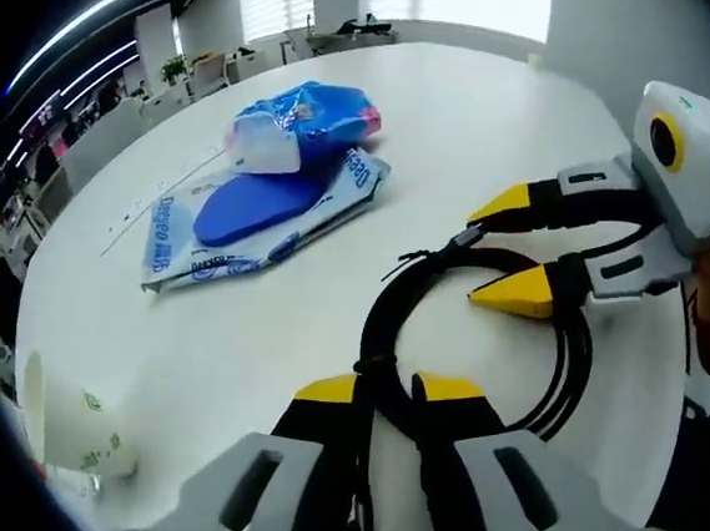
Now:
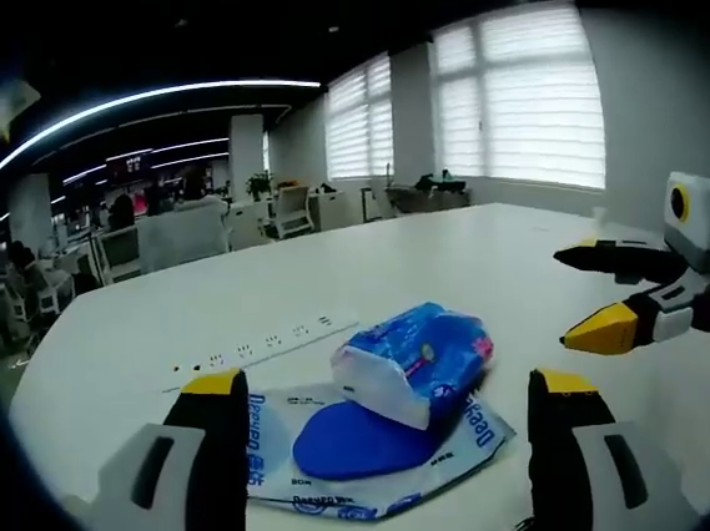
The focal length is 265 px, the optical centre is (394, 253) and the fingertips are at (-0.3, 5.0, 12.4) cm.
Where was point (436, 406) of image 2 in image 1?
[306, 145]
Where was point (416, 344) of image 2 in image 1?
[293, 106]
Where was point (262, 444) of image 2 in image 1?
[171, 234]
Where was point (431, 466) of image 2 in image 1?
[312, 211]
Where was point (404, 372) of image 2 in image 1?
[279, 121]
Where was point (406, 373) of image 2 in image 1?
[281, 123]
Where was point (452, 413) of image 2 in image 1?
[330, 161]
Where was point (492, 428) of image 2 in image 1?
[368, 167]
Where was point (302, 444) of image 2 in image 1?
[201, 220]
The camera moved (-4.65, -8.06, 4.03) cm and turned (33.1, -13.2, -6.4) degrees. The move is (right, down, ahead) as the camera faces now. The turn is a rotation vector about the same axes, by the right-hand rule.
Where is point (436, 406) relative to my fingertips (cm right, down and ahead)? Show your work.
Same point in image 1: (306, 145)
Lens distortion: too large to triangulate
Depth by eye: about 16.1 cm
Right of the camera: about 2.9 cm
Down from the camera: about 10.7 cm
Offset = (right, down, depth) - fingertips = (2.9, 10.7, 16.1) - (-0.3, 5.0, 12.4) = (3.2, 5.7, 3.7) cm
Would the fingertips close on that exact spot? no
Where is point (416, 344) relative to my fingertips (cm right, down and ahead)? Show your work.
Same point in image 1: (293, 106)
Lens distortion: too large to triangulate
Depth by eye: about 20.6 cm
Right of the camera: about 1.8 cm
Down from the camera: about 7.4 cm
Offset = (right, down, depth) - fingertips = (1.8, 7.4, 20.6) - (-0.3, 5.0, 12.4) = (2.1, 2.4, 8.2) cm
Would the fingertips close on that exact spot? no
